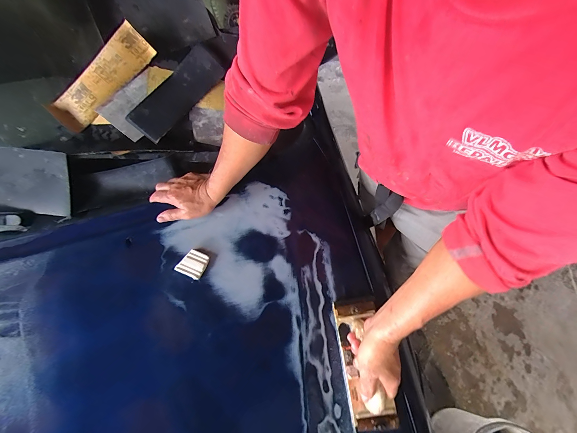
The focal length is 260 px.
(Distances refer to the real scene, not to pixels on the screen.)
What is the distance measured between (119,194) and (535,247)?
0.727 meters

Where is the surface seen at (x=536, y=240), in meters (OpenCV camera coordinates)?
(0.255, 0.025, 0.266)

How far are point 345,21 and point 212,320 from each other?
0.504 metres

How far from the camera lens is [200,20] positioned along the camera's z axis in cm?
58.7

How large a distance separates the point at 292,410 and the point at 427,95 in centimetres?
53.4

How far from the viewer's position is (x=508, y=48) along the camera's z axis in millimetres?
159

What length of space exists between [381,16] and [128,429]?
673 mm

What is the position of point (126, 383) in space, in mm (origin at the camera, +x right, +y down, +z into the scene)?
(-290, 299, 461)

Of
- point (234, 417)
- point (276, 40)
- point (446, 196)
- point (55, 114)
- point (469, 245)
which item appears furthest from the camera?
point (55, 114)

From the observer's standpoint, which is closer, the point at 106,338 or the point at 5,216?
the point at 106,338

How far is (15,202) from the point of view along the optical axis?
598 millimetres

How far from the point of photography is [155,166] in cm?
57.3

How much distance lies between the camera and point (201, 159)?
0.598 m

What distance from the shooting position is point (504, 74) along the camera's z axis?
0.558 feet

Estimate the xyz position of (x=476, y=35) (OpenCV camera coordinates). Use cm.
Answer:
(12.2, -11.8, 16.8)

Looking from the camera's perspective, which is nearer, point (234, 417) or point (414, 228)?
point (234, 417)

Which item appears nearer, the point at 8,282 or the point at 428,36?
the point at 428,36

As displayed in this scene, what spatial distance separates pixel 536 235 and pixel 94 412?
2.266 feet

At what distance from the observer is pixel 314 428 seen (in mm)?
469

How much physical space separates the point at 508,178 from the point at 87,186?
2.469 feet

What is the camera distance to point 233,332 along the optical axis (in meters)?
0.501

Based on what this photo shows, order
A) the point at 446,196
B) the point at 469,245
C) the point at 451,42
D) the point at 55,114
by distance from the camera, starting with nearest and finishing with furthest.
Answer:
1. the point at 451,42
2. the point at 469,245
3. the point at 446,196
4. the point at 55,114

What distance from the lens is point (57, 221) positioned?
593 mm
